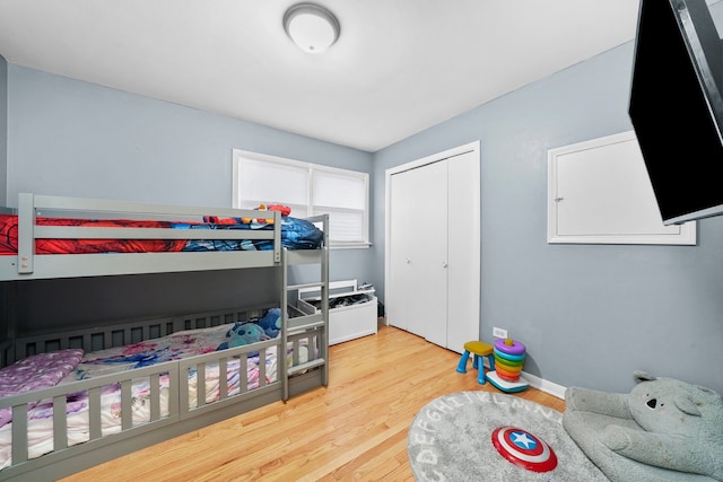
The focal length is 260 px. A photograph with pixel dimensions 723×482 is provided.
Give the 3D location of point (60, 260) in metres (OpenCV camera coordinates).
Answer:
(-1.47, 0.09, 1.25)

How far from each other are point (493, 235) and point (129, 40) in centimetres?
299

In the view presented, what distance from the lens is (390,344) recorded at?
9.30 feet

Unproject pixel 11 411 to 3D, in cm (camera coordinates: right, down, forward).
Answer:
(-166, 81, 122)

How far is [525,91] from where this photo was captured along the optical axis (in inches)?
82.3

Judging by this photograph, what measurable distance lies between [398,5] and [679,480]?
2.60m

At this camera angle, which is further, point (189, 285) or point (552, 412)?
point (189, 285)

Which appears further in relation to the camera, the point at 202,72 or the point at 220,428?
the point at 202,72

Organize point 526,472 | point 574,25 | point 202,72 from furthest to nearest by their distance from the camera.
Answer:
point 202,72
point 574,25
point 526,472

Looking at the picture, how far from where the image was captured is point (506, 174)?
7.29 feet

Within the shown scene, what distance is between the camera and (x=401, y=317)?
3275 mm

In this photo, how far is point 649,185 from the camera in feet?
5.09

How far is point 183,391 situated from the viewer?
154 centimetres

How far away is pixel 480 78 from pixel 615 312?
6.25ft

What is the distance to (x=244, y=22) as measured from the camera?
1.46m

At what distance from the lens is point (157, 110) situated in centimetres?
228

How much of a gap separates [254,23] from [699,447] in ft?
10.1

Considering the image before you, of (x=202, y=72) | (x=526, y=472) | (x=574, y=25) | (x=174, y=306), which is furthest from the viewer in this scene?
(x=174, y=306)

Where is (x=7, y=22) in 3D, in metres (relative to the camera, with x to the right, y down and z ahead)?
(-2.04, -1.26, 1.48)

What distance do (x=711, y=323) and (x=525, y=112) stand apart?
1742 millimetres

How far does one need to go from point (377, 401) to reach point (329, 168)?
254cm

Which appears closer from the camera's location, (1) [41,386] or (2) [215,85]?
(1) [41,386]

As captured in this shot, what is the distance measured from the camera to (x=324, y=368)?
2.03 m
